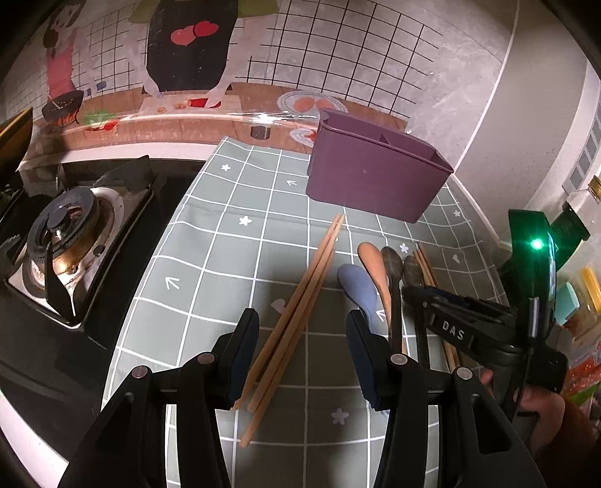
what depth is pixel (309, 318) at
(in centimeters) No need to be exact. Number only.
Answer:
20
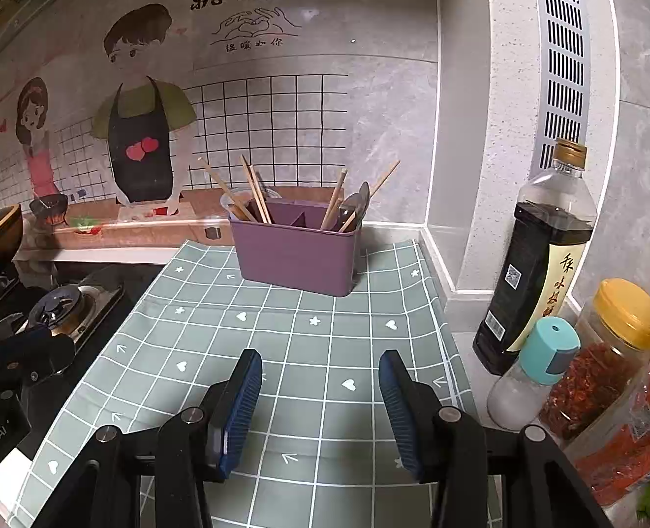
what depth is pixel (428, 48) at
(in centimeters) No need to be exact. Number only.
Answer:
37
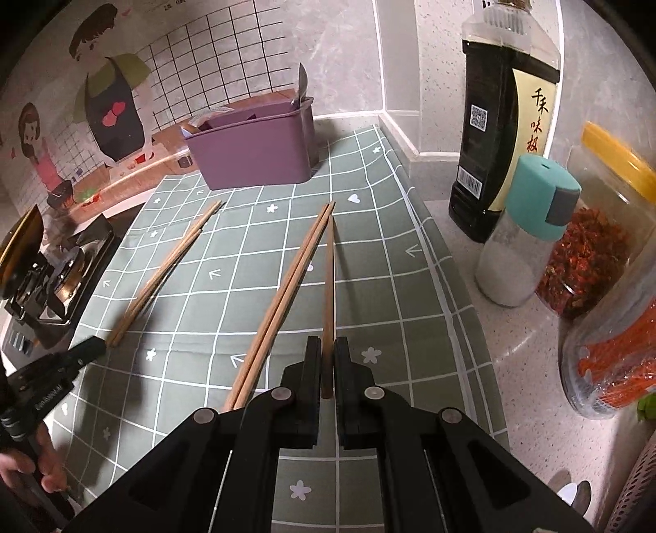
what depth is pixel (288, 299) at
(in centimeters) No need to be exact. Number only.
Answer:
21
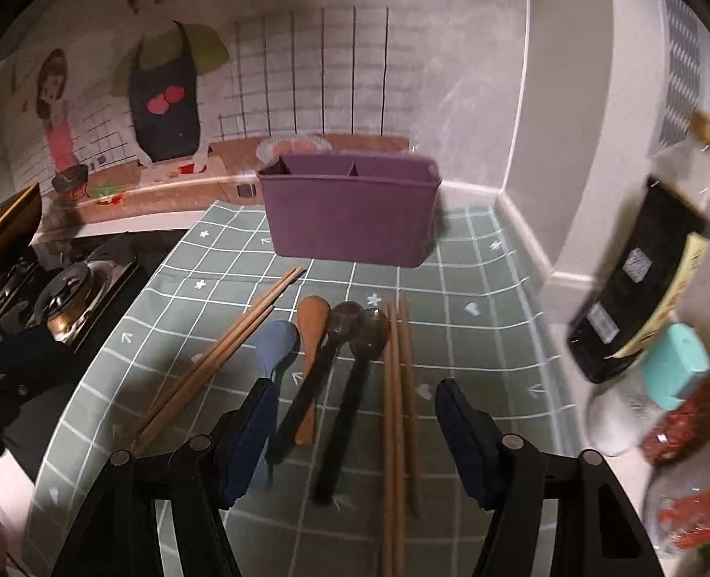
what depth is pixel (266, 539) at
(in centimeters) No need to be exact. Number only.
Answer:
13
